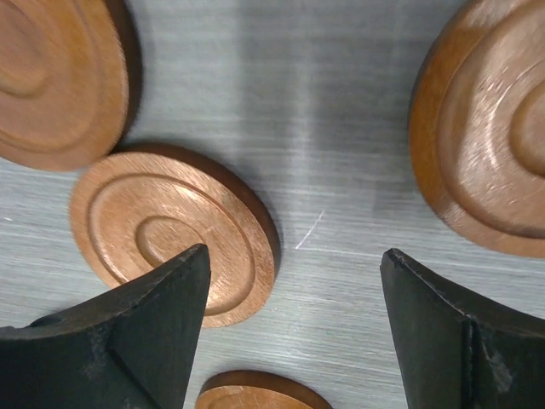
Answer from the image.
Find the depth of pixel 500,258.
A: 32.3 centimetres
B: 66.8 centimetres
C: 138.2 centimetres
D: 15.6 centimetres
D
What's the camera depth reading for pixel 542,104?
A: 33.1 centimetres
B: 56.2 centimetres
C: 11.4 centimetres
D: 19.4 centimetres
C
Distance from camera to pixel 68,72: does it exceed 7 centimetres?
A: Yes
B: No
A
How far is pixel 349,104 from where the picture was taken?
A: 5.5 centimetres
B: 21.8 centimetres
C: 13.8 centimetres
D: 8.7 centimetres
C
